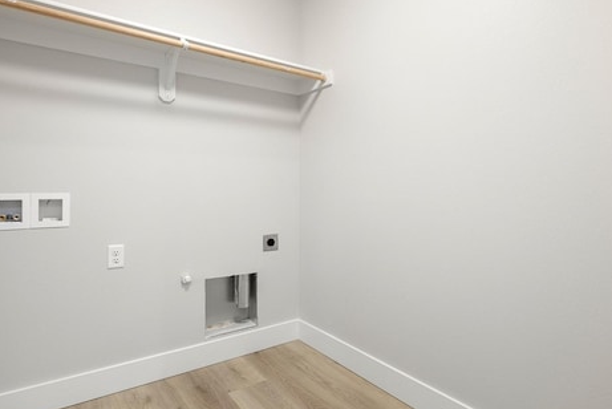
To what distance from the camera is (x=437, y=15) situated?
147 centimetres

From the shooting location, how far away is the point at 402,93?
1.64m

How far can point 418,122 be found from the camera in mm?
1576

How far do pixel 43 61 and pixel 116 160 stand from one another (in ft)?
1.70

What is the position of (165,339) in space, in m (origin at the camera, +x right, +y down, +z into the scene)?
(-0.77, 0.73, 1.91)

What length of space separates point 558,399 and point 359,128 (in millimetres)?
1426

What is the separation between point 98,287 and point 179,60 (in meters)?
1.24

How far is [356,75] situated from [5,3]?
153cm

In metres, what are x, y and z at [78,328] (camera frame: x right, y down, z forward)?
(-1.08, 0.59, 1.68)

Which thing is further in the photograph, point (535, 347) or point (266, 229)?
point (266, 229)

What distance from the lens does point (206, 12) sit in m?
1.95

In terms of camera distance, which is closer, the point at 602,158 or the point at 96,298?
the point at 602,158

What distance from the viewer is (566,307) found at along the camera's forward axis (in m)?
1.14

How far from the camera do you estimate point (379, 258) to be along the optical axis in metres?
1.81

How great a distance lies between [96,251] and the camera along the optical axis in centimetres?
170

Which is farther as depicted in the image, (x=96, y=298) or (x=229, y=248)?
(x=229, y=248)

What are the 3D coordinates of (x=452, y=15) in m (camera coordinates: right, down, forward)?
(0.63, -0.81, 1.42)

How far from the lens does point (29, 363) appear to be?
158 centimetres

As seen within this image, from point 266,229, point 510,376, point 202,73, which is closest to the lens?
point 510,376

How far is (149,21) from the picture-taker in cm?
178

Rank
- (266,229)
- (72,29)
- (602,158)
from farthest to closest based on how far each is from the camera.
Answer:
(266,229) > (72,29) > (602,158)

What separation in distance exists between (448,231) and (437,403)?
0.76m

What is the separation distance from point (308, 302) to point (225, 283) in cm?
57
